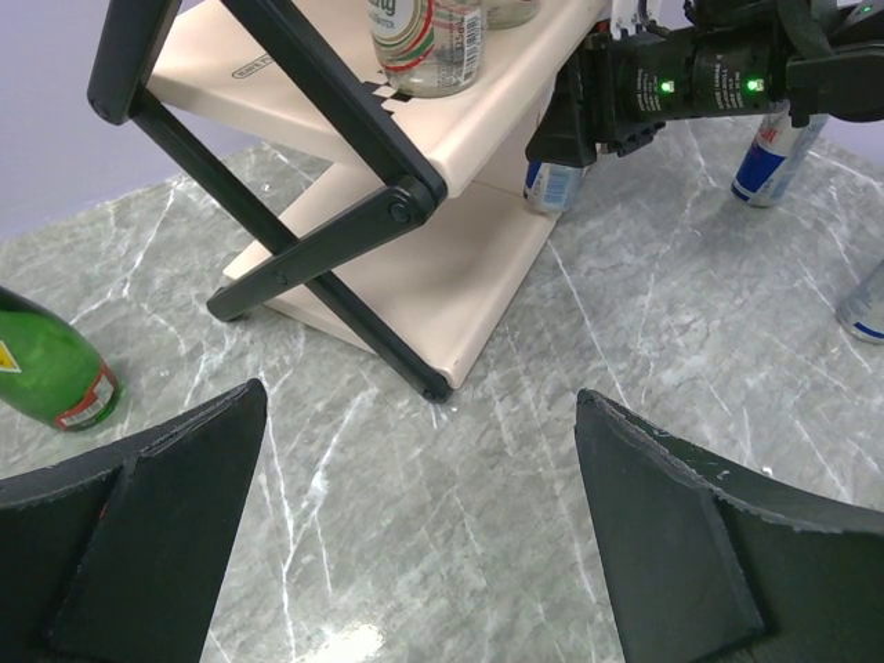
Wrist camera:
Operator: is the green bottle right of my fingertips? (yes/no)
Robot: no
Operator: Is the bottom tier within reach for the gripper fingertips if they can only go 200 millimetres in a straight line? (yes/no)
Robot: no
